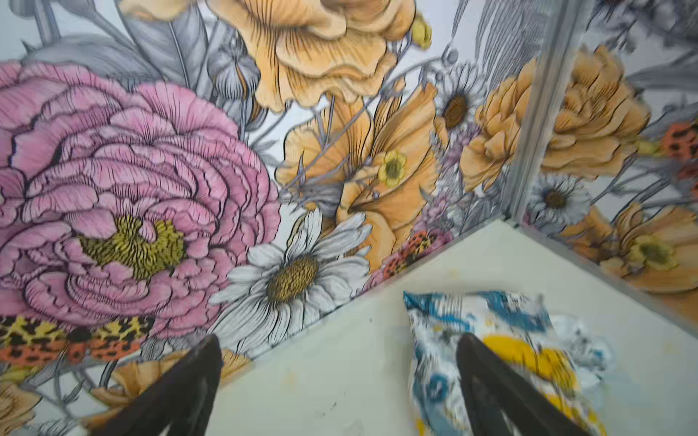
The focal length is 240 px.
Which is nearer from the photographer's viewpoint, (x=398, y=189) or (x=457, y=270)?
(x=398, y=189)

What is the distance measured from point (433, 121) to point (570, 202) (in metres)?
0.380

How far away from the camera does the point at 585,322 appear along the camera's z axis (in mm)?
414

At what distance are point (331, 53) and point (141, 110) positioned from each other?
0.700ft

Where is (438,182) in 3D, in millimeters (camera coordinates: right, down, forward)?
(197, -53, 491)

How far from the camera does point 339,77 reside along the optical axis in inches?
12.46

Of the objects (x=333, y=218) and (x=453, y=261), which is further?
(x=453, y=261)

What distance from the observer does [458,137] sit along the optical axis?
457mm

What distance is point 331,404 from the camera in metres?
0.399

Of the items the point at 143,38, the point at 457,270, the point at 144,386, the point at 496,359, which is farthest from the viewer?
the point at 457,270

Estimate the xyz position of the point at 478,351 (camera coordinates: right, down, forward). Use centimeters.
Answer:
(4.6, 4.5, 8.3)

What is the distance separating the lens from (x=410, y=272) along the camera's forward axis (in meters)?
0.569

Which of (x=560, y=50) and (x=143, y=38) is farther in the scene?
(x=560, y=50)

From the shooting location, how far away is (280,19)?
0.862 feet

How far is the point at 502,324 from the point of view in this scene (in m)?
0.328

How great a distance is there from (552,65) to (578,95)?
0.232ft

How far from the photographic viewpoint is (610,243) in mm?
494

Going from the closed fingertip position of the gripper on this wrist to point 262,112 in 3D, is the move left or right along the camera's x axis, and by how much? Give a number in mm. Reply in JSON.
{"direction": "left", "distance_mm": 94}

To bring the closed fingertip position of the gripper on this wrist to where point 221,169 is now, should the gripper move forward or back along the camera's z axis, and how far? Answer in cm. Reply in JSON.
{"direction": "forward", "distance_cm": 21.2}

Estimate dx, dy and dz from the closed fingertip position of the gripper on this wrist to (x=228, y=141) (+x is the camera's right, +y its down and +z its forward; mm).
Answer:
(-134, -128, 201)

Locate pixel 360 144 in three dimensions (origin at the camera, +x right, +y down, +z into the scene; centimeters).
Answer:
(3.0, -9.3, 37.4)

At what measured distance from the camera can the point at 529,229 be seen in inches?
24.70

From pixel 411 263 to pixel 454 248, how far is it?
10.5cm

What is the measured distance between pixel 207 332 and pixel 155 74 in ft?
1.203

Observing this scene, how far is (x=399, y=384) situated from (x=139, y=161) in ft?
1.529

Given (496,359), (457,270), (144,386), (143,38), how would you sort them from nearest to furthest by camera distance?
(496,359) → (143,38) → (144,386) → (457,270)

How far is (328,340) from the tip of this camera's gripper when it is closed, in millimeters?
426
